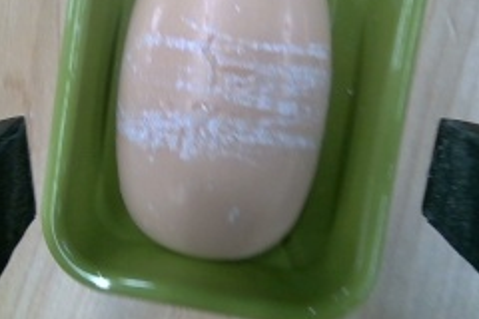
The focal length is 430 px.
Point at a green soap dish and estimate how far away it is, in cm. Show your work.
Location: (80, 138)
Edge pixels: (61, 67), (403, 113)
Apparent size = √((403 − 61)² + (113 − 67)²) = 345 px
Actual size ≈ 8.9 cm
Distance = focal length × actual size ÷ apparent size = 430 × 8.9 ÷ 345 = 11.1 cm
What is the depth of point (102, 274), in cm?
11.9
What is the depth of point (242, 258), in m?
0.127
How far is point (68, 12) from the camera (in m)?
0.114
